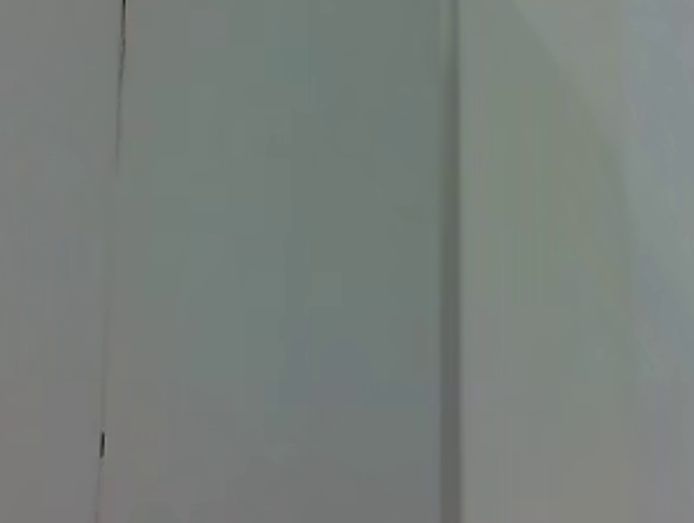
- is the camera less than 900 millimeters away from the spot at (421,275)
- nope
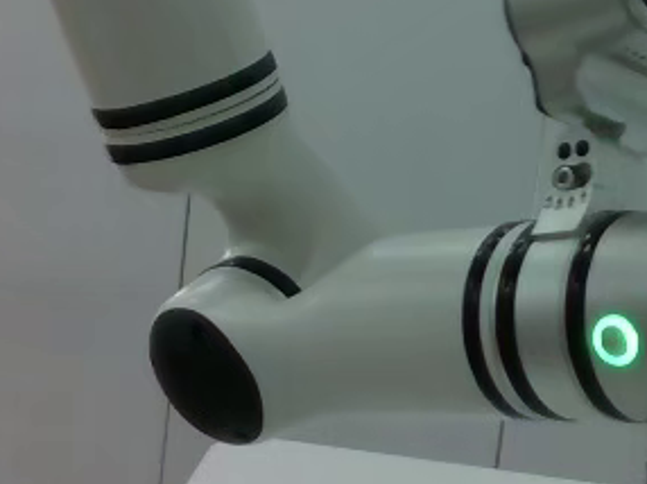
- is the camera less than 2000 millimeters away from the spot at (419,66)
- yep
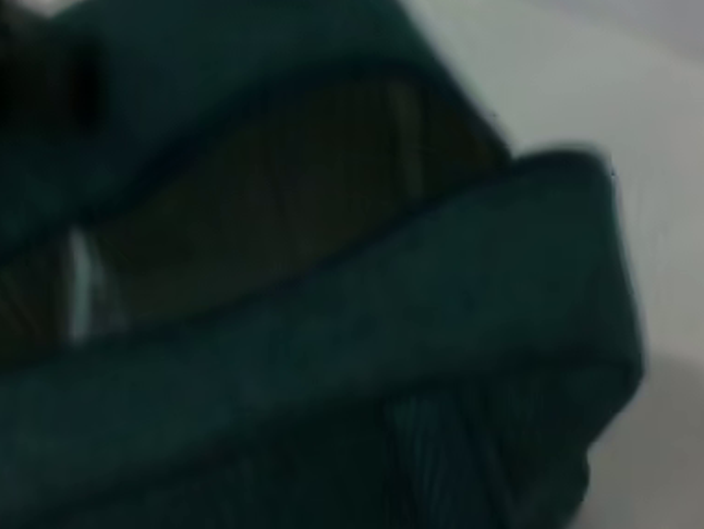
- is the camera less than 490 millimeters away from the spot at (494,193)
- yep
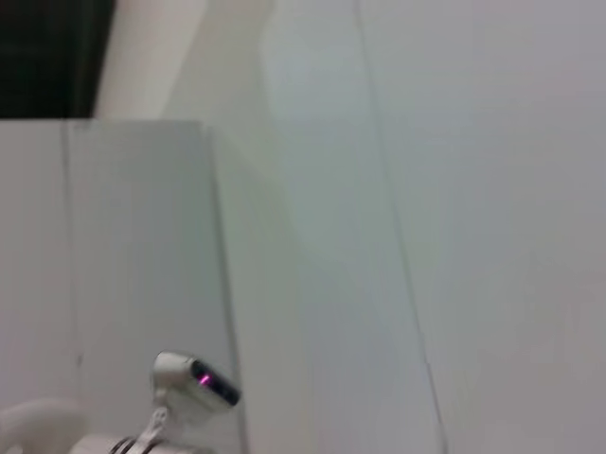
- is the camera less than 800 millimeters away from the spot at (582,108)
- yep
